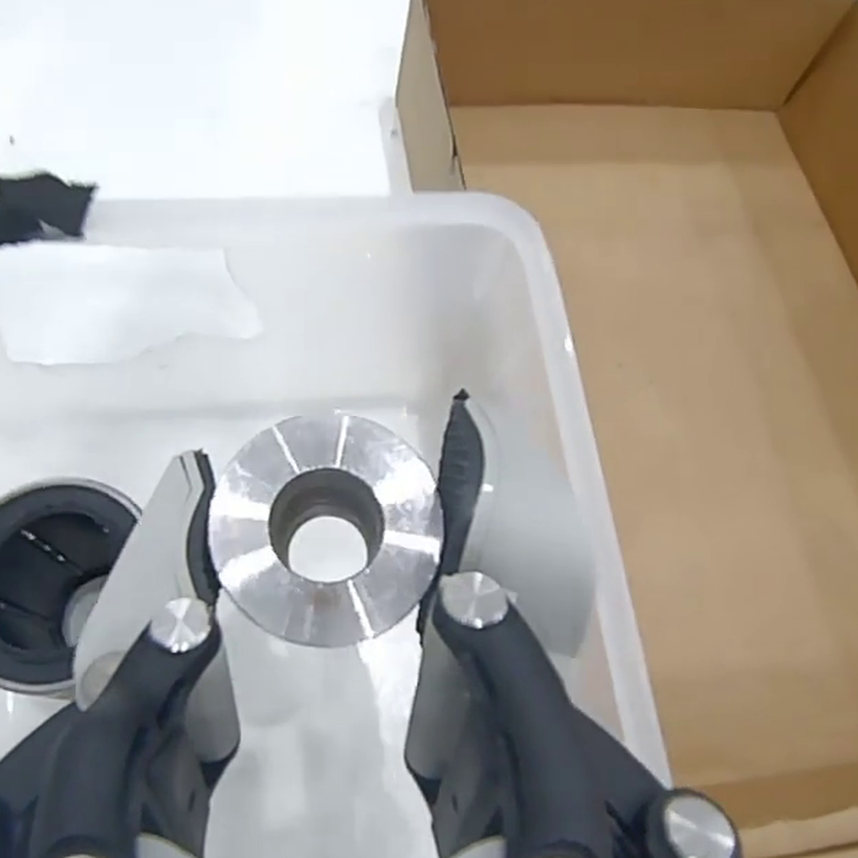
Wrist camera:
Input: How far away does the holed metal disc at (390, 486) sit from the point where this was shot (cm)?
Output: Approx. 11.1 centimeters.
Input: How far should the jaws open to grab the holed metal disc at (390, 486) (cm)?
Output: Approx. 3.8 centimeters.
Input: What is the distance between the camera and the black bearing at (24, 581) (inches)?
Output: Approx. 7.1 inches.
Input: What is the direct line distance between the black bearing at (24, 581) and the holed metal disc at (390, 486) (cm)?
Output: Approx. 12.2 centimeters.
